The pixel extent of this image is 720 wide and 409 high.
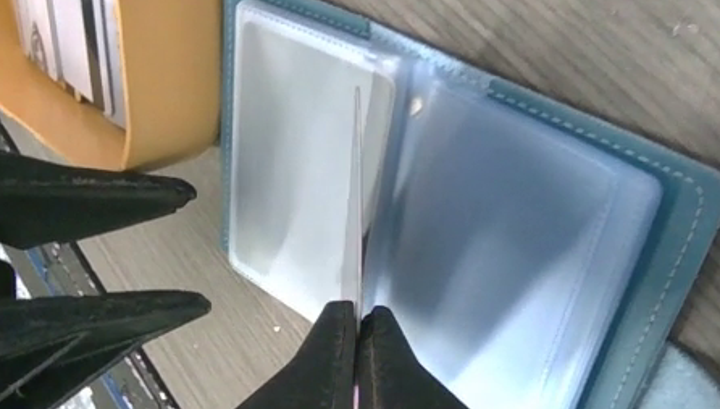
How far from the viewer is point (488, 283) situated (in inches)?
6.85

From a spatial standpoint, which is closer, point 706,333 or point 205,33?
point 706,333

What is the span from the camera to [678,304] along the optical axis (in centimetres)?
14.3

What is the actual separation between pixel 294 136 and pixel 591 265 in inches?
3.75

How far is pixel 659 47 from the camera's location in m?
0.14

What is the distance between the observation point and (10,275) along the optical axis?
25.4 centimetres

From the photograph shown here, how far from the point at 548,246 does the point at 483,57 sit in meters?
0.05

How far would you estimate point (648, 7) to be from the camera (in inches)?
5.38

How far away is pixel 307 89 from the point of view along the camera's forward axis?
0.20m

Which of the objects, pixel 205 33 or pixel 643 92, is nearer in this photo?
pixel 643 92

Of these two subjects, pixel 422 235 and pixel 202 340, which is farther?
pixel 202 340

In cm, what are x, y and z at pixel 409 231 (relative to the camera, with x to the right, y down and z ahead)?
(1.3, 0.8, 19.0)

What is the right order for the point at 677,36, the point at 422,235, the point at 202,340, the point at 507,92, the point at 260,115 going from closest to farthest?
the point at 677,36 < the point at 507,92 < the point at 422,235 < the point at 260,115 < the point at 202,340

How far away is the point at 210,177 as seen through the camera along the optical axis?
277mm

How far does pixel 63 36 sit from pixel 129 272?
0.13 m

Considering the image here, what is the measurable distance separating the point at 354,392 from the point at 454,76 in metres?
0.10

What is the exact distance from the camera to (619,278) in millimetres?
147

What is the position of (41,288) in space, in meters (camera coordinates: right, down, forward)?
(-0.220, 0.058, 0.482)

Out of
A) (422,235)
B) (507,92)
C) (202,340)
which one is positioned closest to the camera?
(507,92)

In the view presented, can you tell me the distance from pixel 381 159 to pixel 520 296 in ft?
0.17

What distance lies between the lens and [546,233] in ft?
0.52

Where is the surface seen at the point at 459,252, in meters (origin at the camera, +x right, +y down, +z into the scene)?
(0.025, 0.013, 0.178)

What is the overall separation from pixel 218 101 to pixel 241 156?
2.4cm
